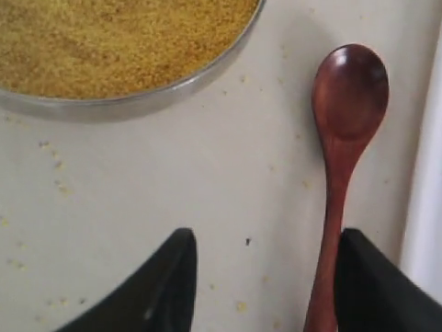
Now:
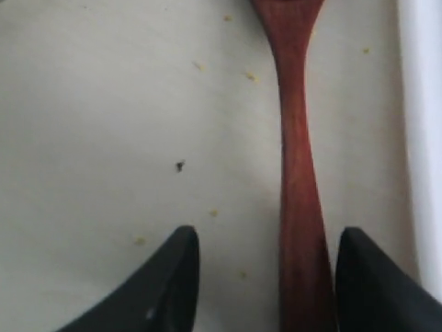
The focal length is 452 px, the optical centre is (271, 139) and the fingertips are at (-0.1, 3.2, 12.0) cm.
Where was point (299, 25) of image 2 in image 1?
[348, 159]
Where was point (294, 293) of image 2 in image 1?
out of view
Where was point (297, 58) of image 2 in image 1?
[342, 185]
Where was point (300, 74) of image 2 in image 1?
[342, 197]
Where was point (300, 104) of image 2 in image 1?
[339, 220]
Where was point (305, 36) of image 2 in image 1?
[351, 168]
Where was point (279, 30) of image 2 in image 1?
[334, 161]
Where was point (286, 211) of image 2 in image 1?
[315, 298]
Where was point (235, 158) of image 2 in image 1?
[285, 242]
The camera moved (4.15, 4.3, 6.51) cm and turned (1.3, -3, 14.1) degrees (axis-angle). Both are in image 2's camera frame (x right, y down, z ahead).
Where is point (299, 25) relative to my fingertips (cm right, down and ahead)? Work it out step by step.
Same point in image 1: (348, 159)
Lens distortion: small
Without the rotation = (348, 159) rotated by (-1.3, 3, -14.1) degrees = (376, 147)
Parallax in y = 147 - 25 = 122 px
Pixels from centre = 147 - 139 = 8 px
Depth = (focal length · move down - pixels from centre · move ahead) / parallax = (452 · 4.3 - 8 · 6.51) / 122 = (1943.6 - 52.08) / 122 = 1891.52 / 122 = 15.5 cm
Right of the camera = (x - centre x) · depth / focal length = (299 - 271) · 15.5 / 452 = 1.0 cm
Down from the camera = (y - centre y) · depth / focal length = (25 - 139) · 15.5 / 452 = -3.9 cm
Offset = (right, down, depth) - fingertips = (1.0, -3.9, 15.5) - (-0.1, 3.2, 12.0) = (1.1, -7.1, 3.5) cm
Between the fingers? no
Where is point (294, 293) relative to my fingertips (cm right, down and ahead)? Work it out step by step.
Same point in image 1: out of view, so can't triangulate
Depth by eye ≈ 11.6 cm
Right of the camera = (x - centre x) · depth / focal length = (294 - 271) · 11.6 / 452 = 0.6 cm
Down from the camera = (y - centre y) · depth / focal length = (293 - 139) · 11.6 / 452 = 4.0 cm
Offset = (right, down, depth) - fingertips = (0.6, 4.0, 11.6) - (-0.1, 3.2, 12.0) = (0.7, 0.8, -0.4) cm
Between the fingers? yes
